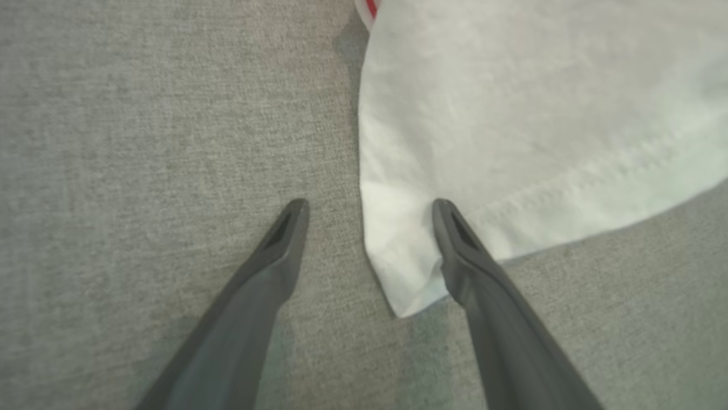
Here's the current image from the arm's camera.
Prompt: How much depth separates the spot at (332, 66) from the spot at (693, 256)?
Response: 46 millimetres

Prompt: Which of the spot at (707, 252) and the spot at (255, 64) is the camera farther from?
Response: the spot at (707, 252)

Prompt: I want to know how far the spot at (706, 285) is from the camera.
Response: 158 millimetres

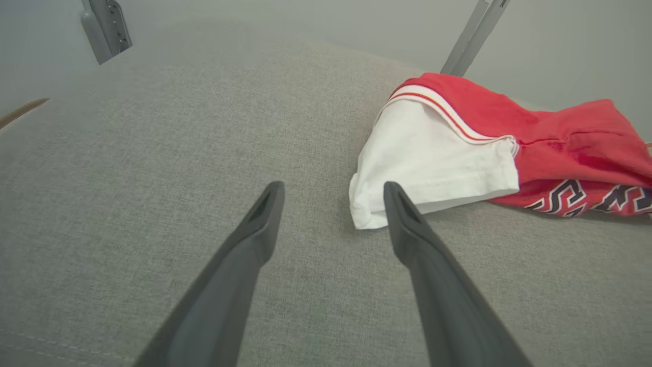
Prompt: How much depth separates the spot at (262, 243) from the spot at (75, 64)?
Response: 489 millimetres

Prompt: Which of the spot at (304, 309) and the spot at (435, 220) is the camera farther from?
Response: the spot at (435, 220)

Prompt: I want to know how far the spot at (441, 29) is from the camera.
Response: 673 millimetres

